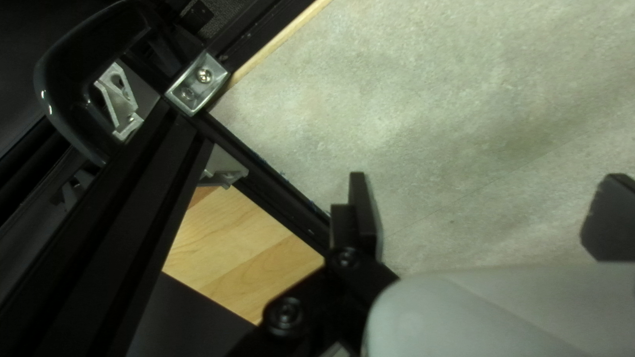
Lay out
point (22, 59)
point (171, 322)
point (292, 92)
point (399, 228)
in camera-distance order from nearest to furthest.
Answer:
point (292, 92) < point (399, 228) < point (171, 322) < point (22, 59)

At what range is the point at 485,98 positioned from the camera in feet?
0.79

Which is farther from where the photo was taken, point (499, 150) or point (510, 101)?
point (499, 150)

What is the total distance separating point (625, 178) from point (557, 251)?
0.729 ft

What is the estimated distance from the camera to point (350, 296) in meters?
0.10

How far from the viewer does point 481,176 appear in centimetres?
28.1

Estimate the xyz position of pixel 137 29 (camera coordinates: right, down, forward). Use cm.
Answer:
(-14.4, -12.0, 31.6)

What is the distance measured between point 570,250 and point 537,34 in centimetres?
19.9

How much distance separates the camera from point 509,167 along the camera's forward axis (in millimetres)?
276

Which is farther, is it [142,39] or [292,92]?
[142,39]

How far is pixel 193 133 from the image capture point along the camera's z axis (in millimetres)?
228

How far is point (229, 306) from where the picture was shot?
15.10 inches

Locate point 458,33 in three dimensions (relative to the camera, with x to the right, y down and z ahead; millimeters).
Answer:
(77, -80, 217)

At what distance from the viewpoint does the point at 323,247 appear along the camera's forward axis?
30.1cm

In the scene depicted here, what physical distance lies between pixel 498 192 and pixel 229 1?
97.9 centimetres

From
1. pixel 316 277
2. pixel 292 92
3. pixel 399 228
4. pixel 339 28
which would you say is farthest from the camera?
pixel 399 228

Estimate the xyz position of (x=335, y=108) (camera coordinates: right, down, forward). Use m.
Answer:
(0.011, -0.044, 0.247)

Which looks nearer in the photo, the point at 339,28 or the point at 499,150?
the point at 339,28

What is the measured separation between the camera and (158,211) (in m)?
0.18

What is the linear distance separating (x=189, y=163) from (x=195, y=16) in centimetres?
99.9

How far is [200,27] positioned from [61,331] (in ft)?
3.61

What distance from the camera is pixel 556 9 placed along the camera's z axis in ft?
0.69

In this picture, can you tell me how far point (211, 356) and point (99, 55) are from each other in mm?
460
